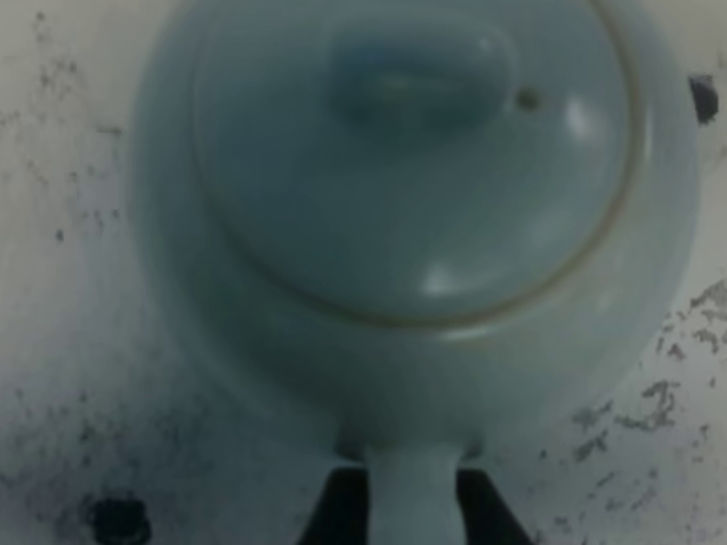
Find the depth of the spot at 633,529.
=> 19.2 cm
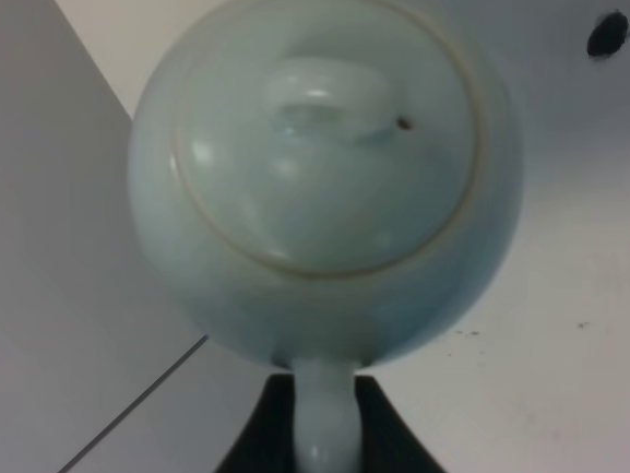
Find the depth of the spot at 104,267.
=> 42.8 cm
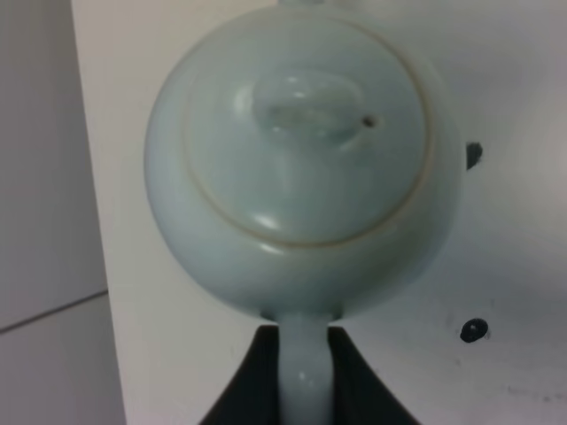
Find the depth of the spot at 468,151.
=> 21.8 cm
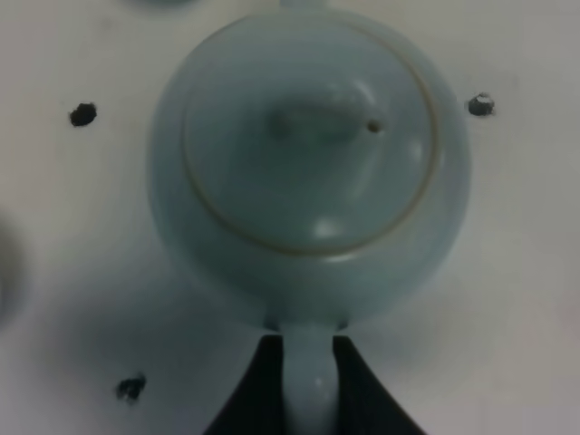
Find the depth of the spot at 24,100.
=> 23.3 cm
